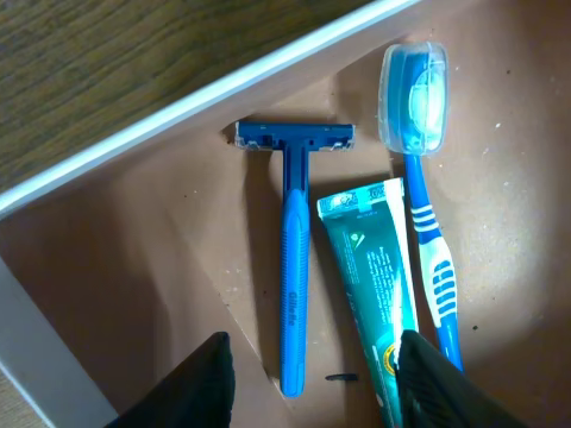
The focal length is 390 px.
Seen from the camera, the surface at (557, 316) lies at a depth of 16.2 centimetres.
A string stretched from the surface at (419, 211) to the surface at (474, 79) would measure 5.4 centimetres.
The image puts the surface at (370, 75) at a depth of 14.2 centimetres.
